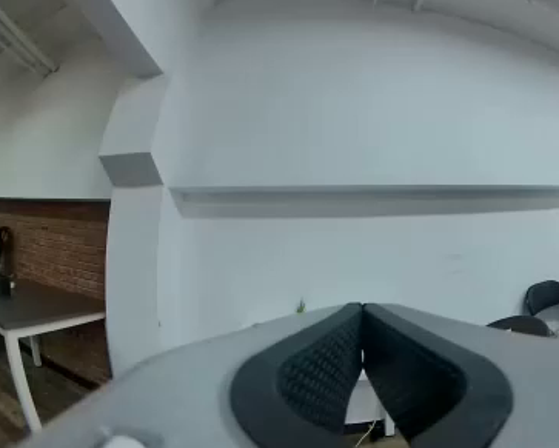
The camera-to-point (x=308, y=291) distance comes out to 1.3 m.
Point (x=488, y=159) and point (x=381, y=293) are 1.1 m apart.
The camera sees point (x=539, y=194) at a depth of 1.0 m.
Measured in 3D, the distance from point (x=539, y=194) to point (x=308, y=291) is 1.9 m.
